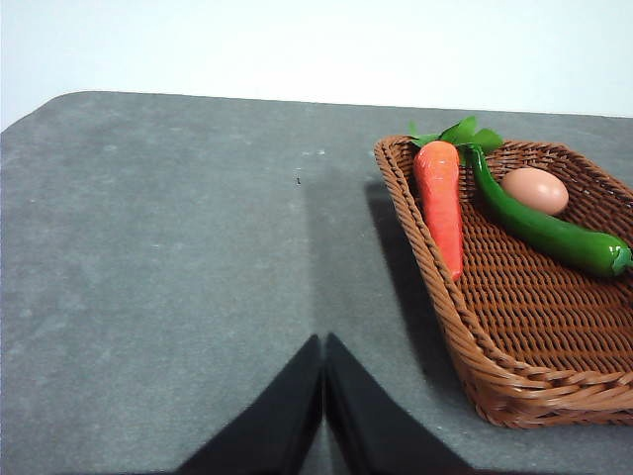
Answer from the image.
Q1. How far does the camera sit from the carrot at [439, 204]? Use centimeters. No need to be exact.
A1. 35 centimeters

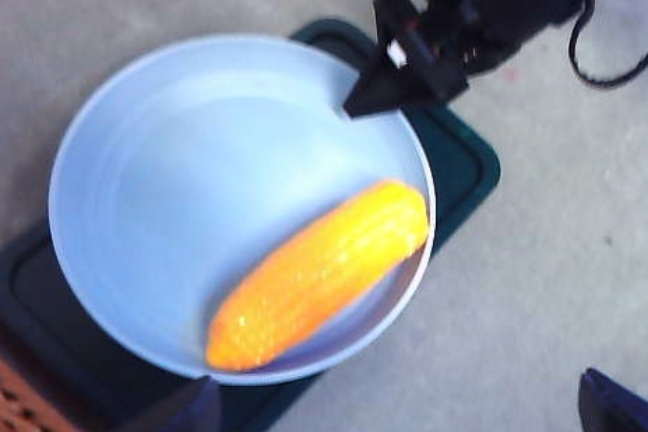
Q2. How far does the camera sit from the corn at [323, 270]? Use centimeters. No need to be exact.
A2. 32 centimeters

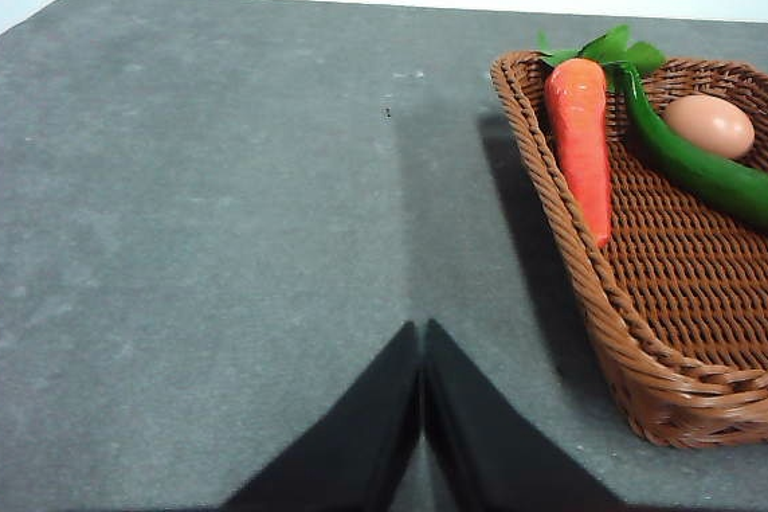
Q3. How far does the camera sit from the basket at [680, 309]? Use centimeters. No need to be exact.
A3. 30 centimeters

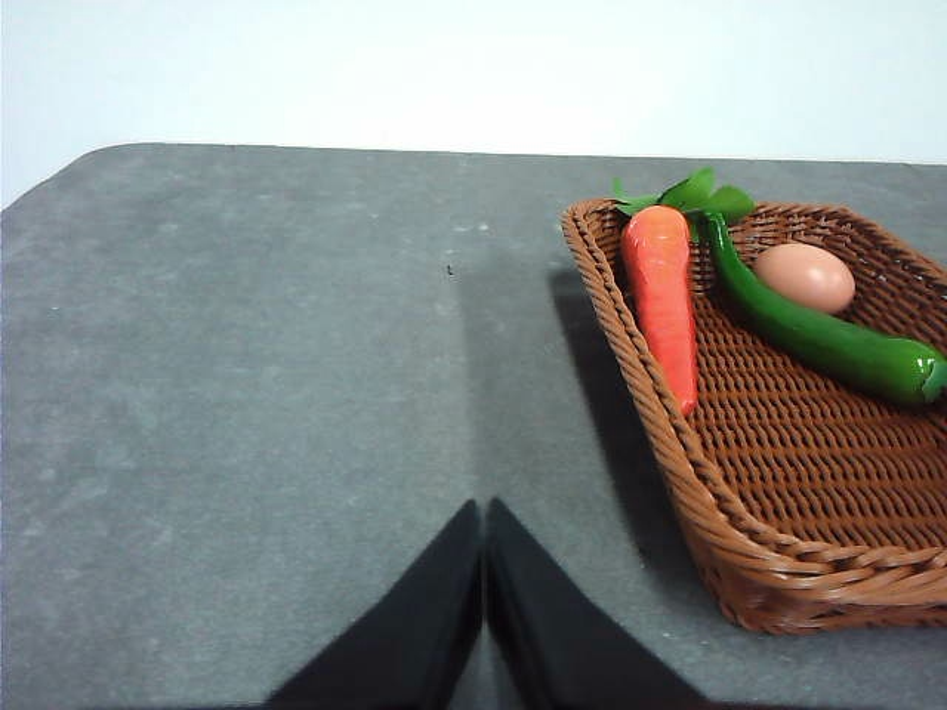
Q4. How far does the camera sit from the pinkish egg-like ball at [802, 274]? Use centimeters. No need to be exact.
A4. 40 centimeters

